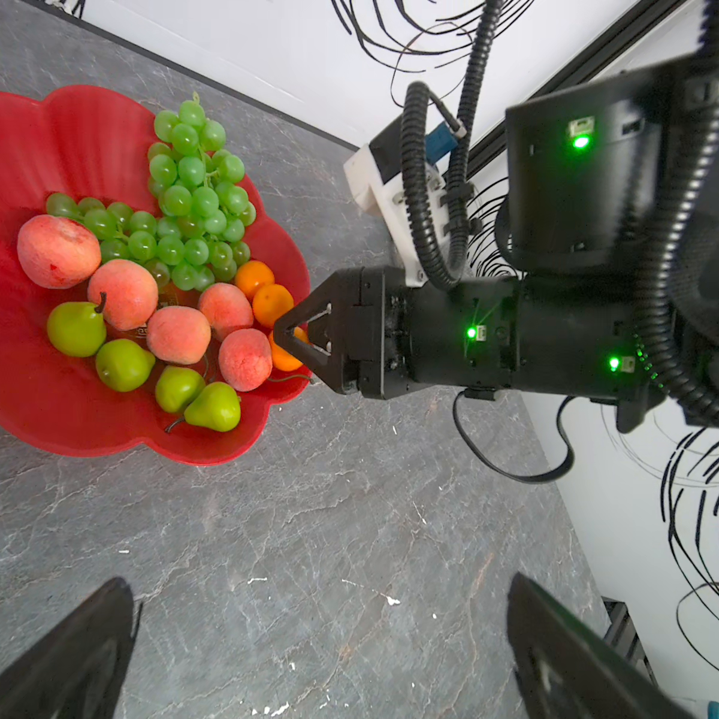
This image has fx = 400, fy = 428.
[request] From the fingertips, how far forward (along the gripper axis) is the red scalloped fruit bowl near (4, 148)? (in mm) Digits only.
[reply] 205
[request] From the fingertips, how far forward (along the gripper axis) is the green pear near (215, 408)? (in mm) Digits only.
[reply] 151
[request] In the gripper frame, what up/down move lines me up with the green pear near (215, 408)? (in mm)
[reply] down 49
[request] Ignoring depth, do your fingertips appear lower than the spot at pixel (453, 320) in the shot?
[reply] yes
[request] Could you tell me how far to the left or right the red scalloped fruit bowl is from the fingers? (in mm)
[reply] left 189
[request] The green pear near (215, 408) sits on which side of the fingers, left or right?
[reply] left
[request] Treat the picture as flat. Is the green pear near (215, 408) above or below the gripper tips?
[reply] above
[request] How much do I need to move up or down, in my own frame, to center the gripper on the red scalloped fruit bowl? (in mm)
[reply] up 87
